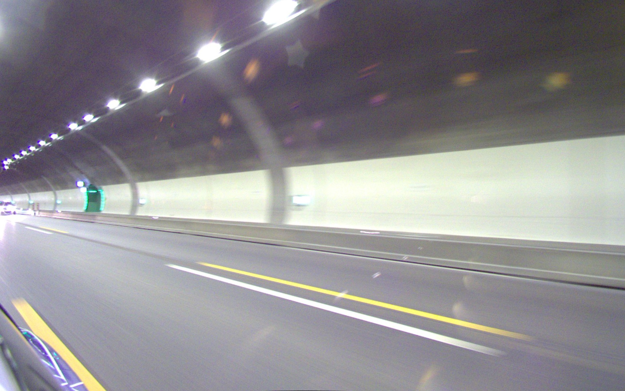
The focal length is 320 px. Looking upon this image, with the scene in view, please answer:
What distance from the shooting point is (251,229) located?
11.0 m

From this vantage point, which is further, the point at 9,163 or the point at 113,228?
the point at 9,163

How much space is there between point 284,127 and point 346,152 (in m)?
3.44

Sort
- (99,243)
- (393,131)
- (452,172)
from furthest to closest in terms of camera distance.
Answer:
(393,131), (452,172), (99,243)

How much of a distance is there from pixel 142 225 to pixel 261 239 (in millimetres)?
9451

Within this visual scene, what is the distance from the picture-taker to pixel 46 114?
2540 cm

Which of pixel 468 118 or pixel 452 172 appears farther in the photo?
pixel 452 172

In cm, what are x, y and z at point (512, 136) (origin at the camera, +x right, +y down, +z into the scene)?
(658, -182, 1045)

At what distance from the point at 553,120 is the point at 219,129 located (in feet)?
51.0

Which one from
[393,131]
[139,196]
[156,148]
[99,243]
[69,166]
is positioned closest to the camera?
[99,243]

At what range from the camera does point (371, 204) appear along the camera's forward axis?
14.1 meters

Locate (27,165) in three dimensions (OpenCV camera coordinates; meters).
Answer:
(-41.82, -4.24, 48.43)

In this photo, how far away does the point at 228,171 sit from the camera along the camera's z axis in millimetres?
20698

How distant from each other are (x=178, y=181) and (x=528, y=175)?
22.6 m

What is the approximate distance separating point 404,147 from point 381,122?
1.32m

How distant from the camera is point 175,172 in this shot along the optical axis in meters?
24.9

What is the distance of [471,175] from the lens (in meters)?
11.5

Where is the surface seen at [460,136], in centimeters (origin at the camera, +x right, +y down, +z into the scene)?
(536, -197, 1141)

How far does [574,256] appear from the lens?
5380 mm

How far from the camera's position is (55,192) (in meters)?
50.3

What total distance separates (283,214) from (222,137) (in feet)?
19.7

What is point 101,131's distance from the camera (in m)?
26.3

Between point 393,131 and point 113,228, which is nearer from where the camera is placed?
point 393,131
